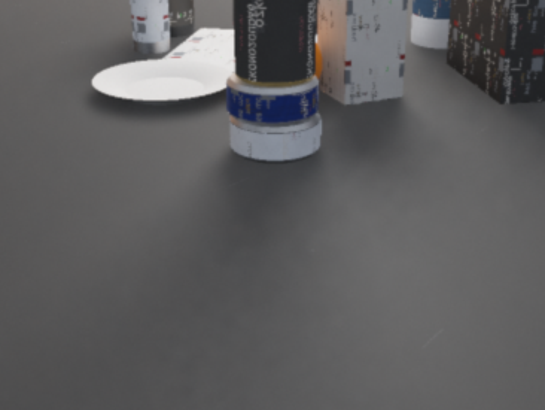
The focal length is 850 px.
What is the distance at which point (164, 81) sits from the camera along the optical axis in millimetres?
993

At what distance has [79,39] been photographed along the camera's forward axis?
1187mm

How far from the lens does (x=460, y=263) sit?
0.603 m

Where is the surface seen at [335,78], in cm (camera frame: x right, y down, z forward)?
(7.0, -13.9, 93.1)

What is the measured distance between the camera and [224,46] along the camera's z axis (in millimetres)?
1150

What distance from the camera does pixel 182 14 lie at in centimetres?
119.2

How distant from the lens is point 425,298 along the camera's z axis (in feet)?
1.838

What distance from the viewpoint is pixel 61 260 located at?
0.614 metres

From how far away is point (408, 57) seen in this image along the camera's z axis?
110.4 cm

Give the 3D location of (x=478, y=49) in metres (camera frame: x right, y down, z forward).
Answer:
(0.239, -0.179, 0.969)

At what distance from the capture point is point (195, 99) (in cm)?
94.0

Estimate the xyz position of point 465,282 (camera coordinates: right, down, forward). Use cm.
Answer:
(13.2, 5.3, 57.8)

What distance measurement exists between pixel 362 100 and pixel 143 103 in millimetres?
238

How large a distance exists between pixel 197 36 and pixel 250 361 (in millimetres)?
780
